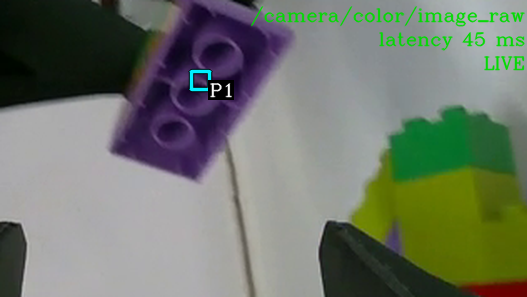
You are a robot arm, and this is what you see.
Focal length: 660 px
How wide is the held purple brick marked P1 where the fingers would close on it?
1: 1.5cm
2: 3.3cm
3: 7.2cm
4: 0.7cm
2
